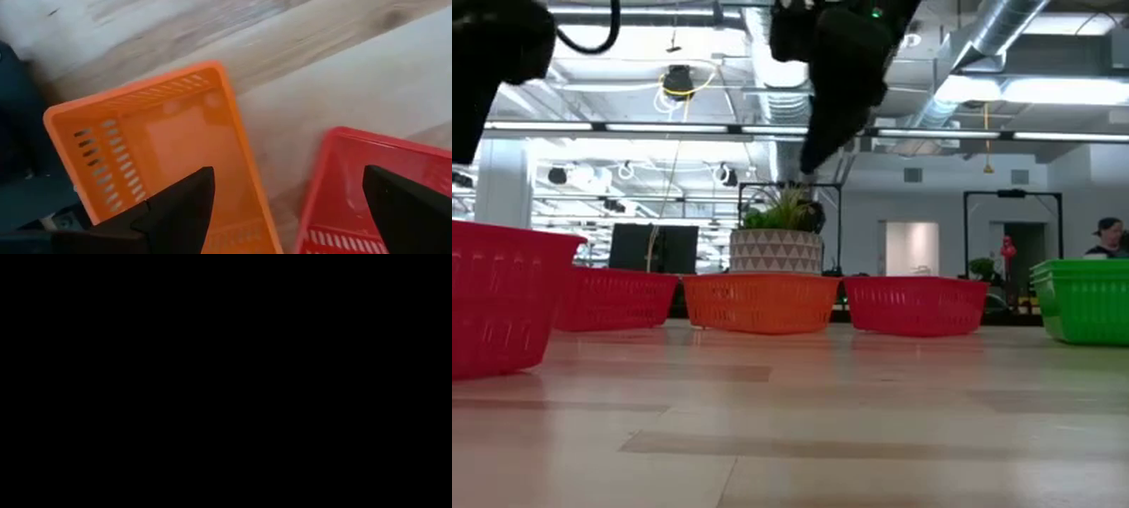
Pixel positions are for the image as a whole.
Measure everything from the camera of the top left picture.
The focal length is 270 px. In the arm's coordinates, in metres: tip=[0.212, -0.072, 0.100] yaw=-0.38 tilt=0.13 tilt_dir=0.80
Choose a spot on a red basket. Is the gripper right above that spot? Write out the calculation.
Red basket: pixel (346, 193)
Where the gripper would land: (270, 121)
Offset right in the picture ≈ 0.070 m
Offset up in the picture ≈ -0.068 m
Picture right, in the arm's axes = (cos(yaw), sin(yaw)) = (cos(-0.38), sin(-0.38)) = (0.929, -0.371)
Picture up, in the arm's axes = (-sin(yaw), cos(yaw)) = (0.371, 0.929)
Move = offset right × picture right + offset up × picture up = 0.070 × (0.929, -0.371) + (-0.068) × (0.371, 0.929) = (0.040, -0.089) m
Goal = tip + move = (0.212, -0.072) + (0.040, -0.089) = (0.252, -0.161) m
Length of the move = √(0.040² + (-0.089)²) = 0.098 m
Lined up (within 0.02 m)? 0.098 ≥ 0.02, so no
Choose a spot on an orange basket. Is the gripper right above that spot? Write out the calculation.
Orange basket: pixel (154, 146)
Where the gripper would land: (270, 121)
Offset right in the picture ≈ -0.099 m
Offset up in the picture ≈ -0.020 m
Picture right, in the arm's axes = (cos(yaw), sin(yaw)) = (cos(-0.38), sin(-0.38)) = (0.929, -0.371)
Picture up, in the arm's axes = (-sin(yaw), cos(yaw)) = (0.371, 0.929)
Move = offset right × picture right + offset up × picture up = -0.099 × (0.929, -0.371) + (-0.020) × (0.371, 0.929) = (-0.099, 0.018) m
Goal = tip + move = (0.212, -0.072) + (-0.099, 0.018) = (0.113, -0.054) m
Length of the move = √((-0.099)² + 0.018²) = 0.101 m
Lined up (within 0.02 m)? 0.101 ≥ 0.02, so no
